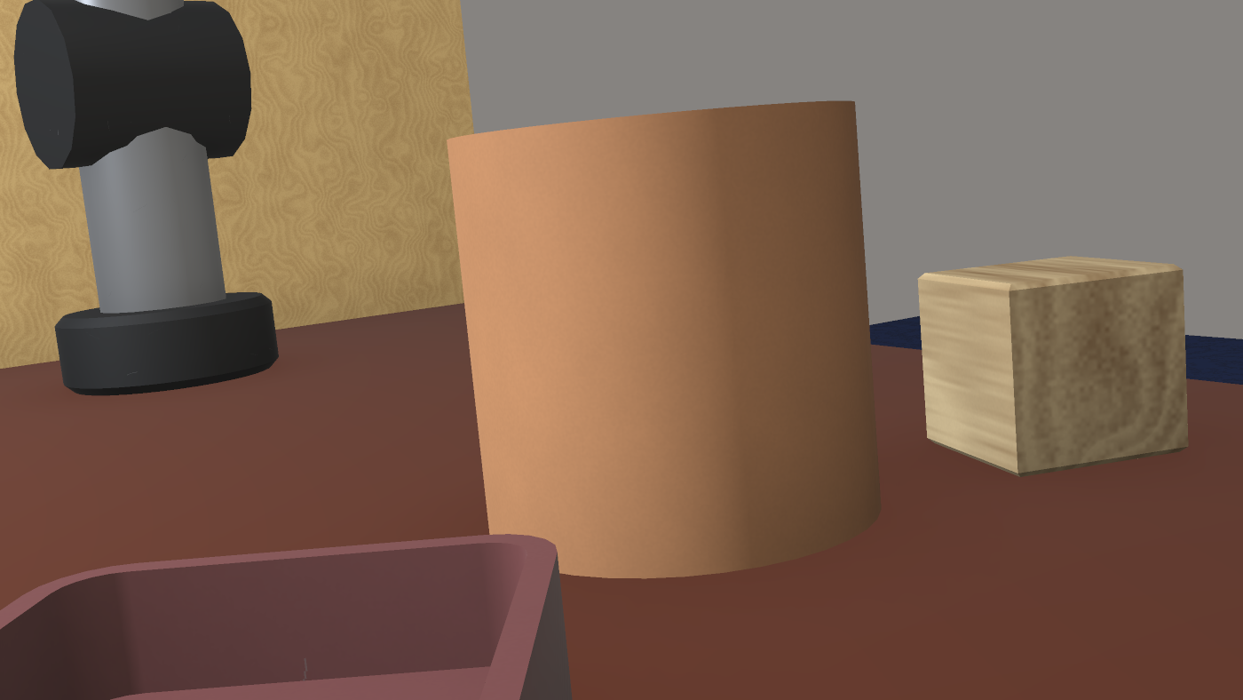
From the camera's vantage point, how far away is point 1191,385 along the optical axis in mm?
383

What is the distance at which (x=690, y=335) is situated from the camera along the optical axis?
243mm

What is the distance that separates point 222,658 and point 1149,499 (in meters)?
0.188

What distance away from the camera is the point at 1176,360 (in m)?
0.303

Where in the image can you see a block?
(1055, 361)

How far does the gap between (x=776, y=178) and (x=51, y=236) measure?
59.8cm

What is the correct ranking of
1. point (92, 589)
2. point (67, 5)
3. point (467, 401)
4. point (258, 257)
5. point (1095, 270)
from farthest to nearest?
1. point (258, 257)
2. point (67, 5)
3. point (467, 401)
4. point (1095, 270)
5. point (92, 589)

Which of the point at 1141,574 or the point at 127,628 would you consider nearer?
the point at 127,628

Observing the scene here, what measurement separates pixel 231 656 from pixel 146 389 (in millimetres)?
393

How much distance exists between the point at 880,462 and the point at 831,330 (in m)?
0.079

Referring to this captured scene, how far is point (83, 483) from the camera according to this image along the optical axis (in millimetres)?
388

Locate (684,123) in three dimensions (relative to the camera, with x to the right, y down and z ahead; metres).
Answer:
(0.012, -0.042, 0.237)

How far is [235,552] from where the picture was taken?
296mm

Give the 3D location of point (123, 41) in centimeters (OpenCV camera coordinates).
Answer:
(-21.6, -13.4, 55.7)

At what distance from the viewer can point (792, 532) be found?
0.253 meters

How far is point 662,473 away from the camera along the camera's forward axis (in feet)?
0.809

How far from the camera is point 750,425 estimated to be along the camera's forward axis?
0.810ft

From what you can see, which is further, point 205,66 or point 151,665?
point 205,66
